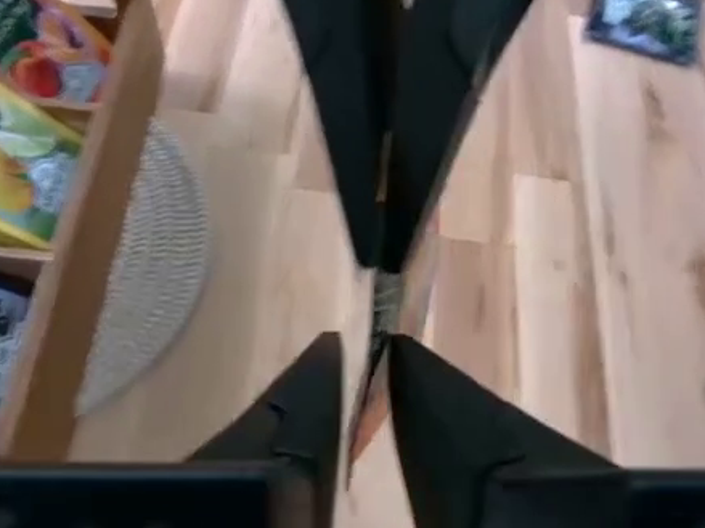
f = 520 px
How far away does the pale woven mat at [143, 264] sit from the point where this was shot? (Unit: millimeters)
259mm
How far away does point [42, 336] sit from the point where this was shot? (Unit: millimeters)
192mm
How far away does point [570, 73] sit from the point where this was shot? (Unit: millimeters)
354mm
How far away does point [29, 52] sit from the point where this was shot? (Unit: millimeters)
240mm
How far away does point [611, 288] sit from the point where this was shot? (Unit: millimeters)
288mm
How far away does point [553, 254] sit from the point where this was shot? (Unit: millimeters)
293mm
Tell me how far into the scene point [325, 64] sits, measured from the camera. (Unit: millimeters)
85mm
